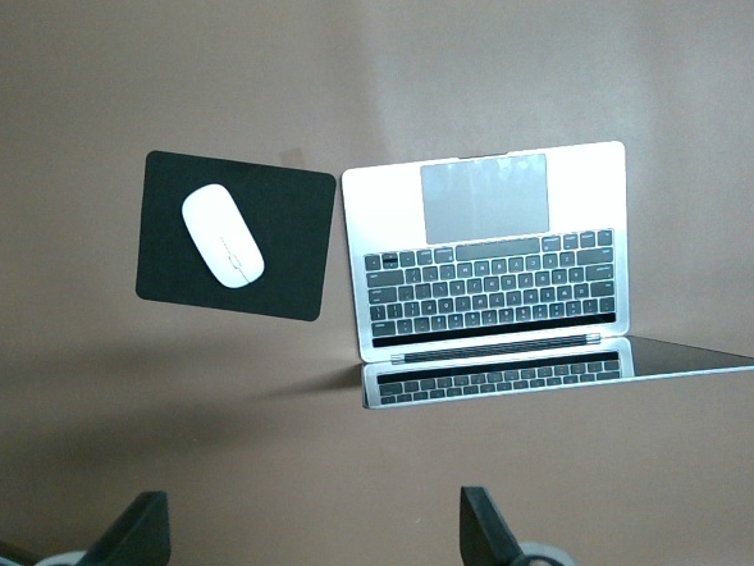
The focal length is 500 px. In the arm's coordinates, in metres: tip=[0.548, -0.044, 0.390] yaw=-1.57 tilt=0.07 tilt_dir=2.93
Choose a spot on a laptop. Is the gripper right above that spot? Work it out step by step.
Laptop: at (490, 265)
Spot straight below the gripper: (344, 314)
Error right in the picture ≈ 0.162 m
Error up in the picture ≈ 0.050 m
Picture right, in the arm's axes = (cos(yaw), sin(yaw)) = (cos(-1.57), sin(-1.57)) = (0.001, -1.000)
Picture up, in the arm's axes = (-sin(yaw), cos(yaw)) = (1.000, 0.001)
Move = error right · picture right + error up · picture up = 0.162 · (0.001, -1.000) + 0.050 · (1.000, 0.001) = (0.050, -0.162) m
Goal = tip + move = (0.548, -0.044) + (0.050, -0.162) = (0.598, -0.206) m
Length of the move = √(0.050² + (-0.162)²) = 0.170 m
Lined up (within 0.02 m)? 0.170 ≥ 0.02, so no
